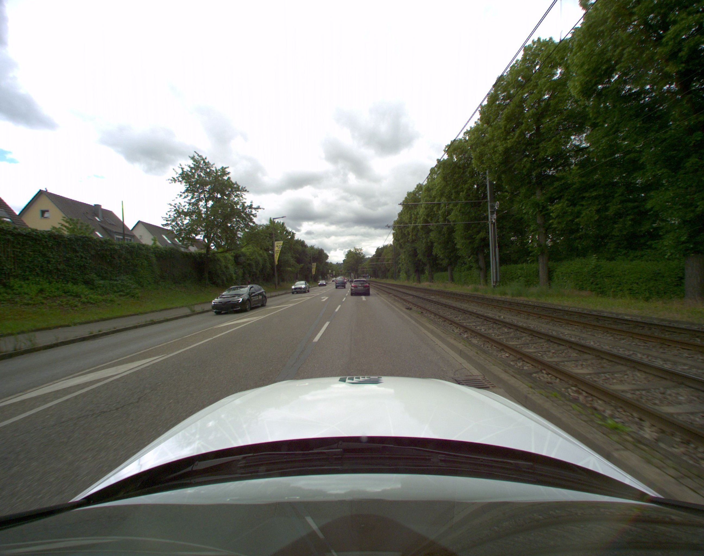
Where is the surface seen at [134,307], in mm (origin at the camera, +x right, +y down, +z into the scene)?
(-12281, 1696, 14507)

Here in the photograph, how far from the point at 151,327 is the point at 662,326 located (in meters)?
16.5

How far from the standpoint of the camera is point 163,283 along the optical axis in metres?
20.2

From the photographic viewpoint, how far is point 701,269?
9542 mm

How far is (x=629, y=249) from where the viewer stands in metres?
14.4

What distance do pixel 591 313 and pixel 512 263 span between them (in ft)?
50.8

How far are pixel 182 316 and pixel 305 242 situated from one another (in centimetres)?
6329

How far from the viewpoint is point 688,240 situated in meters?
9.53

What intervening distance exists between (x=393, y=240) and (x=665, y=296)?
4994 cm

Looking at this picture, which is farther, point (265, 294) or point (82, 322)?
point (265, 294)

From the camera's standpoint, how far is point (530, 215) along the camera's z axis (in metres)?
19.4

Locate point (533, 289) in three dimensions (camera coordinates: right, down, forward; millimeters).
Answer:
(10757, 776, 16031)

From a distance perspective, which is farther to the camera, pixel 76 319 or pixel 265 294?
pixel 265 294

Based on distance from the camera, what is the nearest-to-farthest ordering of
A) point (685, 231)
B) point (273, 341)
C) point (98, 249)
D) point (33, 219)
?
point (273, 341) → point (685, 231) → point (98, 249) → point (33, 219)

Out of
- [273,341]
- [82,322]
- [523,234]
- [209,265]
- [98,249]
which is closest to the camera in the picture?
[273,341]

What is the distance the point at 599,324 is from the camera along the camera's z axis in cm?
746

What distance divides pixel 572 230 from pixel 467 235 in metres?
9.18

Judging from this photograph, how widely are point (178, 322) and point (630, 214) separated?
881 inches

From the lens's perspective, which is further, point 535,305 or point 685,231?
point 535,305

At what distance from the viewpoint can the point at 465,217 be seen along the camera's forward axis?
24.5m

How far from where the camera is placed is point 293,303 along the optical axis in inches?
700

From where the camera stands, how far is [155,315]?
518 inches

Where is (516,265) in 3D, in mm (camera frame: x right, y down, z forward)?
(13091, -921, 21655)
